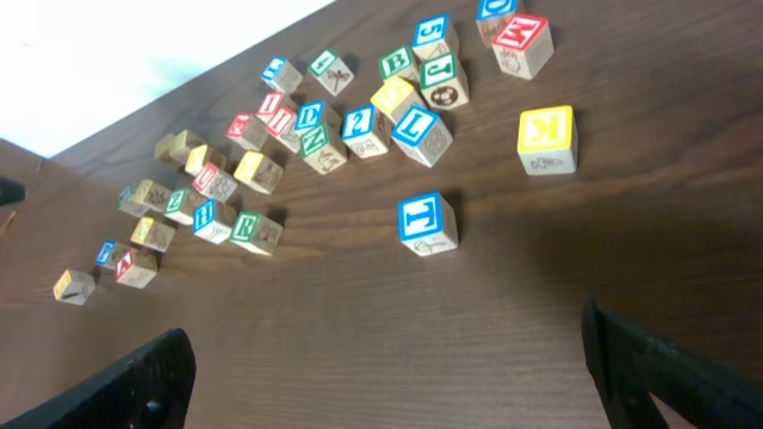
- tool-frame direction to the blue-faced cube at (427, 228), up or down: down
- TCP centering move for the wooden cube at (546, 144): 0.099 m to the right / 0.013 m up
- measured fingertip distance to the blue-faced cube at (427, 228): 0.157 m
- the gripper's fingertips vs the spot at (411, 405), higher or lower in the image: higher
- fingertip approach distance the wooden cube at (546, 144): 0.153 m
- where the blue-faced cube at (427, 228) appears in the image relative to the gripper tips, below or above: above
